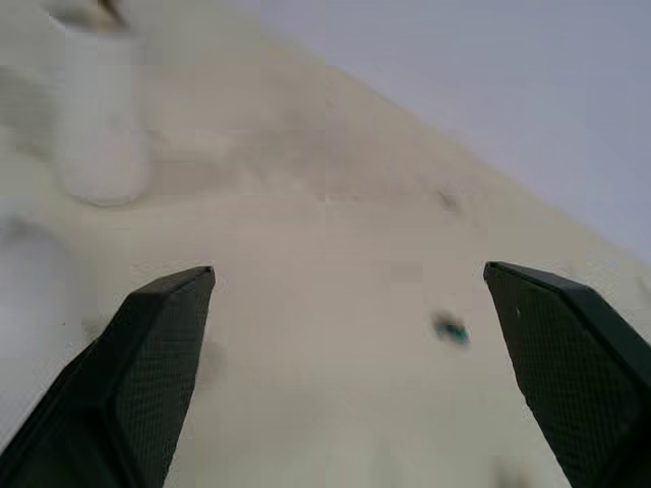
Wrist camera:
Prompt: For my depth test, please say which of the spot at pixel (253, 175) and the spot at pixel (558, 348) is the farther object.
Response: the spot at pixel (253, 175)

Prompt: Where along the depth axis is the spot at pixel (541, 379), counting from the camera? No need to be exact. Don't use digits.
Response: eight centimetres

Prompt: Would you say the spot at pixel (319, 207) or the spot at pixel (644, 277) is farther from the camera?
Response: the spot at pixel (644, 277)

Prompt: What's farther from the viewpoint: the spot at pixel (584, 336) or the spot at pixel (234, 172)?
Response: the spot at pixel (234, 172)

